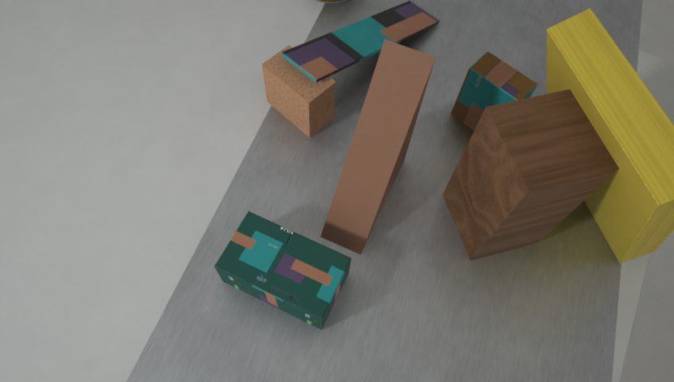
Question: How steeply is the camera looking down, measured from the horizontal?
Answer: 62 deg

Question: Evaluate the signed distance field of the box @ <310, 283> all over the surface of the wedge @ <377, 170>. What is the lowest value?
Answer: 2.1cm

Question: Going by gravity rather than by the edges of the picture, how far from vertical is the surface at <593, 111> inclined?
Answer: 24 deg

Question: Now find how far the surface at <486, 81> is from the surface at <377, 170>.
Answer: 14.2cm

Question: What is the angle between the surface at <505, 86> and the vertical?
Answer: 89 deg

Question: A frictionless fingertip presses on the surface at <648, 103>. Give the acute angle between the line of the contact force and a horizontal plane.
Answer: 65 deg

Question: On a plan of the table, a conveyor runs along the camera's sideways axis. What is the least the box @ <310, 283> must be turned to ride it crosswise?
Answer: 69 deg

